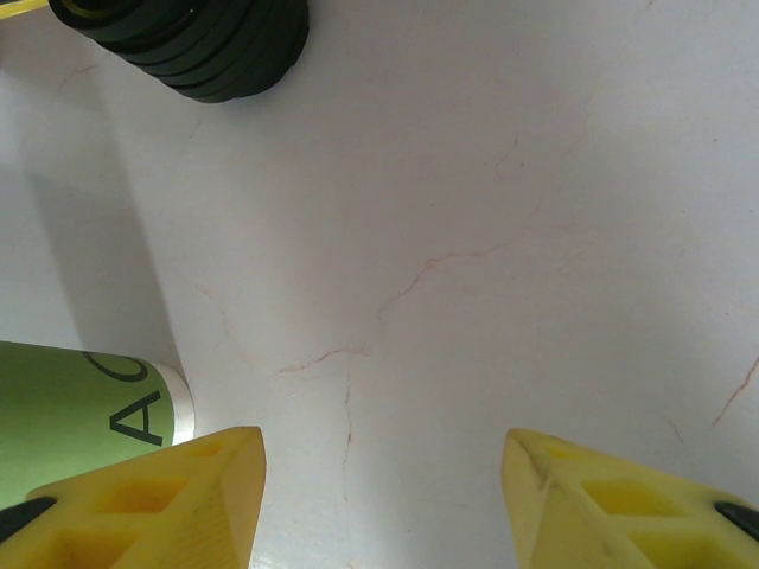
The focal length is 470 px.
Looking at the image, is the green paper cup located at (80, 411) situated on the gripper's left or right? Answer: left
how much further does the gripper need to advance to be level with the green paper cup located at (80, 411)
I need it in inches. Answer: Around 2.4 in forward.
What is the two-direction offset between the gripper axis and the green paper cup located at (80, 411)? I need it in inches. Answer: It's 4.4 in left and 1.8 in down.
